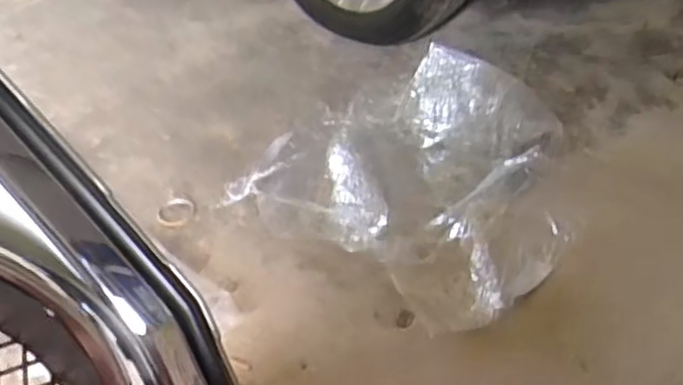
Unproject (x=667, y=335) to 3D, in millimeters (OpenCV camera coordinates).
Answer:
(517, 227, 1113)

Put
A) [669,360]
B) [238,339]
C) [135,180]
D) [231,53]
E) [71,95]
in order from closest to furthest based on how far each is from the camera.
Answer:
[669,360]
[238,339]
[135,180]
[71,95]
[231,53]

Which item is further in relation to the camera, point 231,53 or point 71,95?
point 231,53

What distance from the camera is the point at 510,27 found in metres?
2.103

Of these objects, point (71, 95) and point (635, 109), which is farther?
point (71, 95)

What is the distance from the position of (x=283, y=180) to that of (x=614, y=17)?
118.1 centimetres

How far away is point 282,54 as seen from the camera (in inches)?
84.07

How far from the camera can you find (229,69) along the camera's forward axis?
2072mm

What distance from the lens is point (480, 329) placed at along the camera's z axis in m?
1.176

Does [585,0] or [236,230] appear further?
[585,0]

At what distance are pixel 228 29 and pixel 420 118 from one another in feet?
2.924

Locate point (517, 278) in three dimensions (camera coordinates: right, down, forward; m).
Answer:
(0.318, 0.155, 1.266)

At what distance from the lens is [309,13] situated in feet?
7.261

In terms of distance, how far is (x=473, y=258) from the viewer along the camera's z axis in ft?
4.229

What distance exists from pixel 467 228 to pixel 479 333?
9.10 inches

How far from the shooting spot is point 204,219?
1520 mm

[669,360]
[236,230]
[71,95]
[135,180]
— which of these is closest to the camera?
[669,360]

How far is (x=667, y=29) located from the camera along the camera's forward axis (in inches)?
78.18

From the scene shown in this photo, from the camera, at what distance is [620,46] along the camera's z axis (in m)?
1.996

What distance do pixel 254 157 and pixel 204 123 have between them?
0.755 feet

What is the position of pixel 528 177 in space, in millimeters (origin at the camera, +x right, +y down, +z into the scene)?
(376, -31, 1411)

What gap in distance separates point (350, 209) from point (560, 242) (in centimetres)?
41.0

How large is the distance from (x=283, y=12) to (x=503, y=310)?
1503mm
